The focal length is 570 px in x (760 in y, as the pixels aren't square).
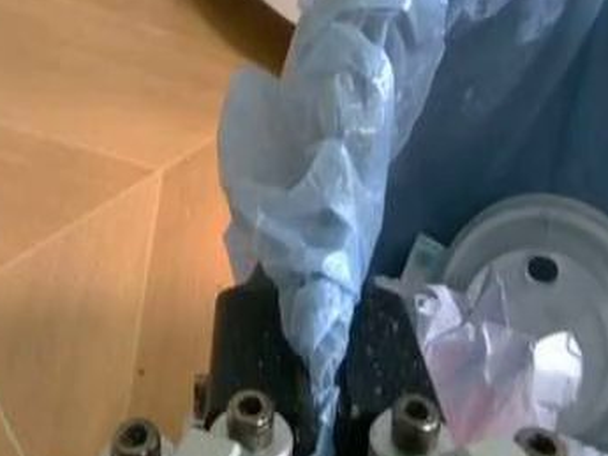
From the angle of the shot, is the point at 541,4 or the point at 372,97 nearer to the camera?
the point at 372,97

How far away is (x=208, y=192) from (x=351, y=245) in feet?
1.49

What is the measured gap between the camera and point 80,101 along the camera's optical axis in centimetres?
53.2

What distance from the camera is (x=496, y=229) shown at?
24.2 centimetres

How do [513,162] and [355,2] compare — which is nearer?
[355,2]

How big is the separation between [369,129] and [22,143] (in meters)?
0.47

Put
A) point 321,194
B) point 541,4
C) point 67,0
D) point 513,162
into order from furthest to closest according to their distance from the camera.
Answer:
point 67,0, point 513,162, point 541,4, point 321,194

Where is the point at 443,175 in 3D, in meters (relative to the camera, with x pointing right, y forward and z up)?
(0.055, 0.237, 0.016)

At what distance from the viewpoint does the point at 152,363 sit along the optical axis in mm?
449

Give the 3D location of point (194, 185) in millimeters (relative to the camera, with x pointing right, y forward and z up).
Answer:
(-105, 541, 30)

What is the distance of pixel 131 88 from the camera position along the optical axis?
0.56m

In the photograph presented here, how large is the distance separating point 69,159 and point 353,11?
1.463ft

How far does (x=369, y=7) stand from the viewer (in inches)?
4.46

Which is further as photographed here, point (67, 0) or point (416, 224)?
point (67, 0)

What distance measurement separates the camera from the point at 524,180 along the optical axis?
0.24 m

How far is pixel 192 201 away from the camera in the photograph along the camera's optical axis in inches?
20.94

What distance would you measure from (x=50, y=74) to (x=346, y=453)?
0.52 m

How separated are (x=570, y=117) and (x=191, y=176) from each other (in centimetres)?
38.0

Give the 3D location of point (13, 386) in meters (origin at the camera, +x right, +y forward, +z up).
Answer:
(-0.214, 0.398, -0.087)

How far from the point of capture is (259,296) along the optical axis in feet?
0.36

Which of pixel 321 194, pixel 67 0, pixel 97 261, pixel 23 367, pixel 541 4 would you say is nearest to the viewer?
pixel 321 194

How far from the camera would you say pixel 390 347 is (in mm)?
106

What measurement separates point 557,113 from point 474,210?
4.4cm
